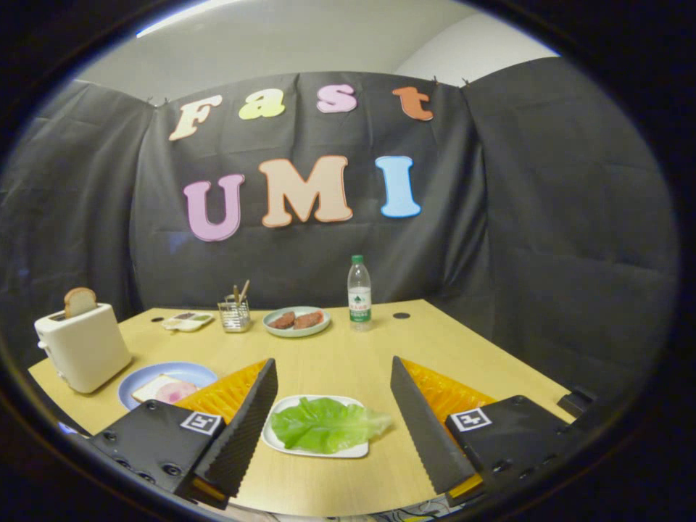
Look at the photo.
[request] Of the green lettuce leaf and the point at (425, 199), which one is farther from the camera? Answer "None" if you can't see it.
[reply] The point at (425, 199)
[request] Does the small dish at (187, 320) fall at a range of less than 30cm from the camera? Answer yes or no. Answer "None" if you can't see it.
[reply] No
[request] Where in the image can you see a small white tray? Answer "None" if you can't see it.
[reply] (276, 441)
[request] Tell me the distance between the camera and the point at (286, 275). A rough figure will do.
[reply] 101cm
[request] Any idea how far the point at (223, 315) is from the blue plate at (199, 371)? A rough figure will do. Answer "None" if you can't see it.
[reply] 32cm
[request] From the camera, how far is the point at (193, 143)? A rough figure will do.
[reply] 93cm
